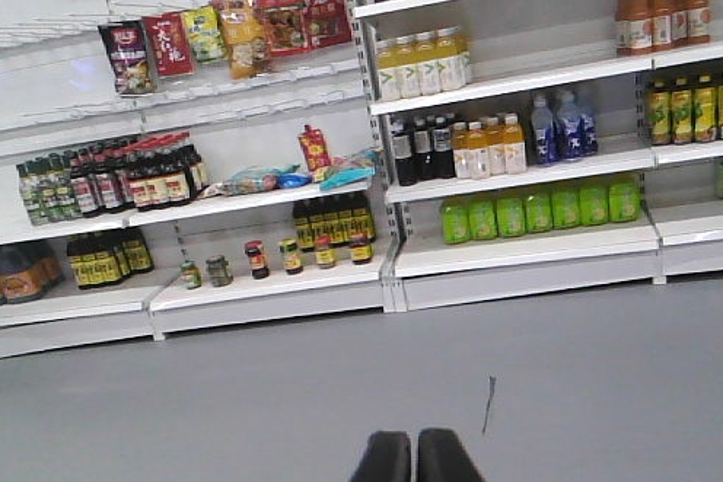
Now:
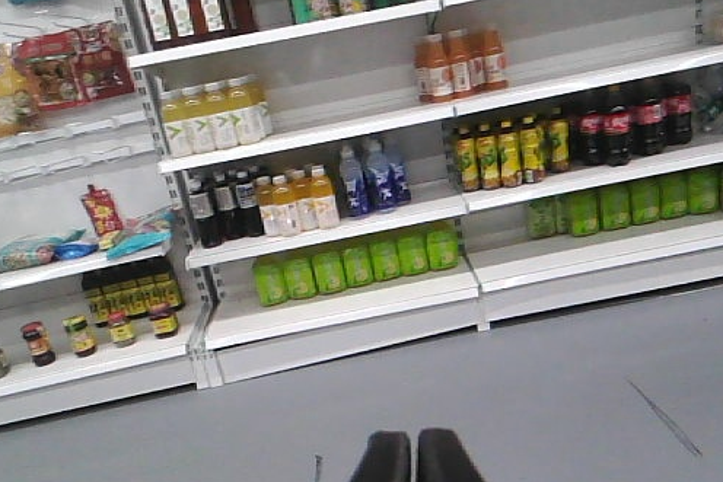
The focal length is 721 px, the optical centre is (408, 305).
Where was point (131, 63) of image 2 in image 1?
[355, 13]
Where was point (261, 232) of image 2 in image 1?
[453, 174]
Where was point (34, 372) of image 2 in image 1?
[252, 283]
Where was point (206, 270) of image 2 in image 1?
[397, 207]
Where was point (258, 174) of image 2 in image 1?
[455, 120]
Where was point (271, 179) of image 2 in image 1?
[467, 125]
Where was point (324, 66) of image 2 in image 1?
[526, 18]
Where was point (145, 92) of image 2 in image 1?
[360, 41]
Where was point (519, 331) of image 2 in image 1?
[697, 287]
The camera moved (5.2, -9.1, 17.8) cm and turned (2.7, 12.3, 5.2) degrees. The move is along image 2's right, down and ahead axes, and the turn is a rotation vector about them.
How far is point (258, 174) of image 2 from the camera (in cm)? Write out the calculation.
Same point in image 1: (455, 120)
Lens distortion: small
Corrected for the turn = (455, 120) rotated by (-2.7, -12.3, -5.2) degrees = (284, 158)
Disparity in x = 284 − 258 = 26 px
Pixels from centre = 284 − 408 = -124 px
Depth = (focal length × move right − pixels from centre × move ahead) / disparity = (721 × 5.2 − (-124) × 17.8) / 26 = (3749.2 − (-2207.2)) / 26 = 5956.4 / 26 = 229.1 cm
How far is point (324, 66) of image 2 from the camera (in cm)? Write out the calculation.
Same point in image 1: (526, 18)
Lens distortion: small
Corrected for the turn = (526, 18) rotated by (-2.7, -12.3, -5.2) degrees = (345, 57)
Disparity in x = 345 − 324 = 21 px
Pixels from centre = 345 − 408 = -63 px
Depth = (focal length × move right − pixels from centre × move ahead) / disparity = (721 × 5.2 − (-63) × 17.8) / 21 = (3749.2 − (-1121.4)) / 21 = 4870.6 / 21 = 231.9 cm
